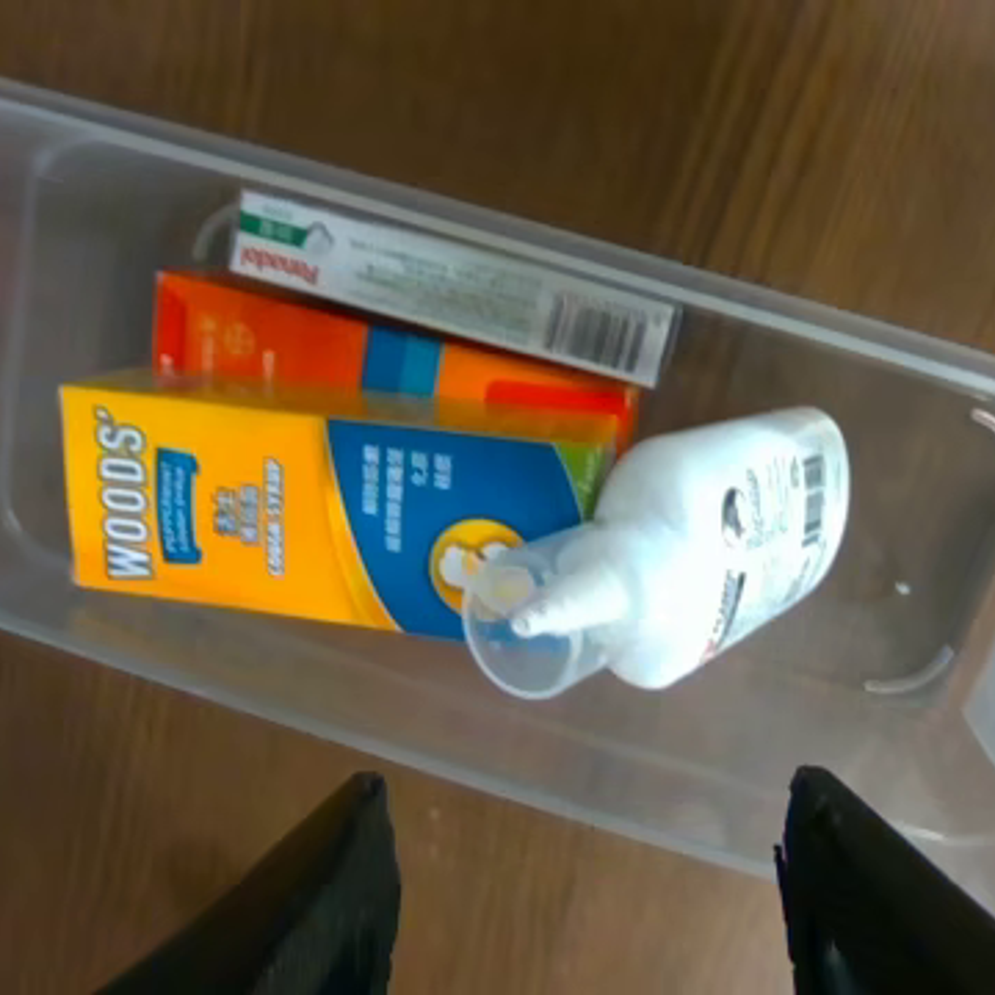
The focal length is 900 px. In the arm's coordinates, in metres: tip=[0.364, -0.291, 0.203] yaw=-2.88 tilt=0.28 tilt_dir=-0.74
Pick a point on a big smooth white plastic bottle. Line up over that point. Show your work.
Big smooth white plastic bottle: at (628, 595)
Where the gripper would land: (668, 545)
Gap right in the picture ≈ -0.008 m
Gap up in the picture ≈ -0.010 m
Picture right, in the arm's axes = (cos(yaw), sin(yaw)) = (cos(-2.88), sin(-2.88)) = (-0.966, -0.259)
Picture up, in the arm's axes = (-sin(yaw), cos(yaw)) = (0.259, -0.966)
Move = gap right × picture right + gap up × picture up = -0.008 × (-0.966, -0.259) + (-0.010) × (0.259, -0.966) = (0.005, 0.012) m
Goal = tip + move = (0.364, -0.291) + (0.005, 0.012) = (0.369, -0.279) m
Distance to move = √(0.005² + 0.012²) = 0.013 m
Lined up before the move (within 0.02 m)? 0.013 < 0.02, so yes
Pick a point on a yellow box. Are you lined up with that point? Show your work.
Yellow box: at (302, 501)
Where the gripper would land: (668, 545)
Gap right in the picture ≈ -0.095 m
Gap up in the picture ≈ 0.003 m
Picture right, in the arm's axes = (cos(yaw), sin(yaw)) = (cos(-2.88), sin(-2.88)) = (-0.966, -0.259)
Picture up, in the arm's axes = (-sin(yaw), cos(yaw)) = (0.259, -0.966)
Move = gap right × picture right + gap up × picture up = -0.095 × (-0.966, -0.259) + 0.003 × (0.259, -0.966) = (0.093, 0.022) m
Goal = tip + move = (0.364, -0.291) + (0.093, 0.022) = (0.457, -0.269) m
Distance to move = √(0.093² + 0.022²) = 0.096 m
Lined up (within 0.02 m)? 0.096 ≥ 0.02, so no
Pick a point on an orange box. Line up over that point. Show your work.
Orange box: at (236, 333)
Where the gripper would land: (668, 545)
Gap right in the picture ≈ -0.130 m
Gap up in the picture ≈ 0.043 m
Picture right, in the arm's axes = (cos(yaw), sin(yaw)) = (cos(-2.88), sin(-2.88)) = (-0.966, -0.259)
Picture up, in the arm's axes = (-sin(yaw), cos(yaw)) = (0.259, -0.966)
Move = gap right × picture right + gap up × picture up = -0.130 × (-0.966, -0.259) + 0.043 × (0.259, -0.966) = (0.137, -0.008) m
Goal = tip + move = (0.364, -0.291) + (0.137, -0.008) = (0.501, -0.299) m
Distance to move = √(0.137² + (-0.008)²) = 0.137 m
Lined up before the move (within 0.02 m)? 0.137 ≥ 0.02, so no
